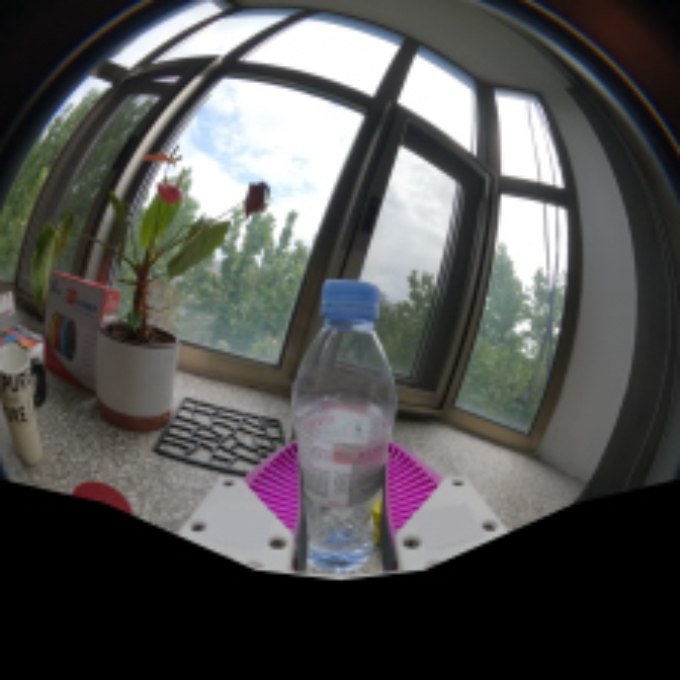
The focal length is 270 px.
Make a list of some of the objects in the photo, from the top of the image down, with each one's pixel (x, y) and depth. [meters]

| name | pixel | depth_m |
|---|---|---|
| red round object | [168, 192] | 0.310 |
| potted plant | [138, 356] | 0.306 |
| black trivet | [204, 435] | 0.408 |

